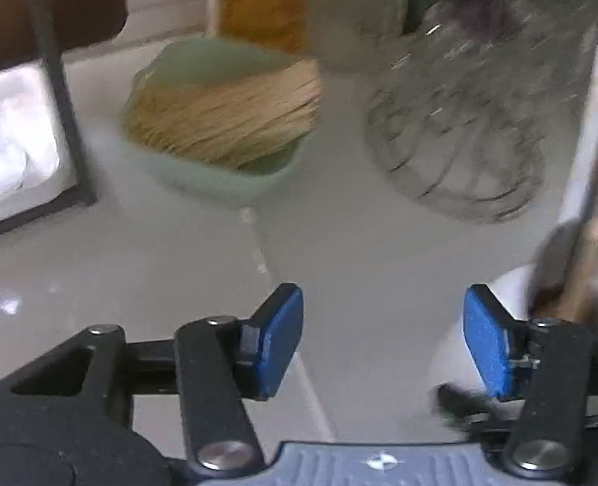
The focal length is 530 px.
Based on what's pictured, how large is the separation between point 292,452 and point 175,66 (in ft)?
1.349

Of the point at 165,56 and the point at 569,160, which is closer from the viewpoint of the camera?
the point at 165,56

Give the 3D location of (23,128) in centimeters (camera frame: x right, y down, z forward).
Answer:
(-24.8, -9.2, 42.2)

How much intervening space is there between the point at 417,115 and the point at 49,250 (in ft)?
1.162

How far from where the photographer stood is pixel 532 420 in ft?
0.220

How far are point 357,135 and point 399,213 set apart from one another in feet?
0.293

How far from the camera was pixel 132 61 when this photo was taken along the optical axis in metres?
0.498

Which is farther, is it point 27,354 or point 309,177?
point 309,177

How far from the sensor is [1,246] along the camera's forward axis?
0.373m

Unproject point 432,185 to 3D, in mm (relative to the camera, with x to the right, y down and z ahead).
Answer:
(117, -50, 458)

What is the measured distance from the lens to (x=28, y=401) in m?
0.073

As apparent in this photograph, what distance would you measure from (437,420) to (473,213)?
189 mm

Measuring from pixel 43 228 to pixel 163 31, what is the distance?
0.806ft

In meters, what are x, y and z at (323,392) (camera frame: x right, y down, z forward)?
(0.014, 0.101, 0.352)

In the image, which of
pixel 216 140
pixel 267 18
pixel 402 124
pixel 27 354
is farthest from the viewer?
pixel 402 124

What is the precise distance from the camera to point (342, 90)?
512mm

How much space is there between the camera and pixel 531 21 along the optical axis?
1.333ft

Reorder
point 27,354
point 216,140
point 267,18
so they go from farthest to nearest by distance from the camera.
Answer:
1. point 267,18
2. point 216,140
3. point 27,354

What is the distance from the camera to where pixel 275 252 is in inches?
16.00

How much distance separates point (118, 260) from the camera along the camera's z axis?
0.384m

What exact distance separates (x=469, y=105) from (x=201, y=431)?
51.3 cm

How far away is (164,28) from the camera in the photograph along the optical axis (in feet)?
1.667

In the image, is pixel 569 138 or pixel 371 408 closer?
pixel 371 408
